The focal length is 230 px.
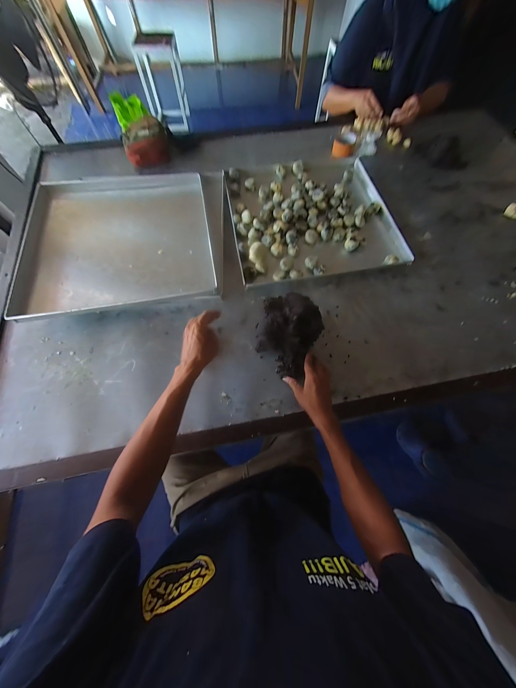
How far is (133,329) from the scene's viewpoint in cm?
59.9

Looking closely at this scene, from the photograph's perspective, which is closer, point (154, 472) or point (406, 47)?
point (154, 472)

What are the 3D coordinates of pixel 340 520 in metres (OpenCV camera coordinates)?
(0.186, 0.399, 0.516)

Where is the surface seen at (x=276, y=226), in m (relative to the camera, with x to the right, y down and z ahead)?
(0.056, -0.354, 0.690)

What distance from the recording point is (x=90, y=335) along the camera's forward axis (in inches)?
23.53

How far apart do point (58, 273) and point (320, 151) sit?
3.371 feet

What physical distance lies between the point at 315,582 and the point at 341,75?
63.19 inches

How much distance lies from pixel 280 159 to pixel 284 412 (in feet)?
3.247

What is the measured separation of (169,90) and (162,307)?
2375mm

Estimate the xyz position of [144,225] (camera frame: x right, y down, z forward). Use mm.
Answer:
(-351, -365, 706)

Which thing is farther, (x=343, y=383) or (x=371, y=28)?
(x=371, y=28)

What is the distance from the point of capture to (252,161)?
2.940ft

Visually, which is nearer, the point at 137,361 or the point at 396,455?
the point at 137,361

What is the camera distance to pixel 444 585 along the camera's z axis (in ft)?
2.307

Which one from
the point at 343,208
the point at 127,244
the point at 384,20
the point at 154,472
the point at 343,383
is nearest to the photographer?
the point at 154,472

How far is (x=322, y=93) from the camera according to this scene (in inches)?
41.47

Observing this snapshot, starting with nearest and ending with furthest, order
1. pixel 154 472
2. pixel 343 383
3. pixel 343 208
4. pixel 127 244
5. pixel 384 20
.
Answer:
pixel 154 472 < pixel 343 383 < pixel 127 244 < pixel 343 208 < pixel 384 20

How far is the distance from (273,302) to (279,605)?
1.589ft

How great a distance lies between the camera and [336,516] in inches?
20.69

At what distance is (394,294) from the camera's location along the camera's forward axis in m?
0.664

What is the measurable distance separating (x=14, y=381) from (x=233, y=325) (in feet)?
1.746

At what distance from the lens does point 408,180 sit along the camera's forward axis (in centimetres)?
85.0

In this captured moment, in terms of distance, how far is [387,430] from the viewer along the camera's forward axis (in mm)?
1169
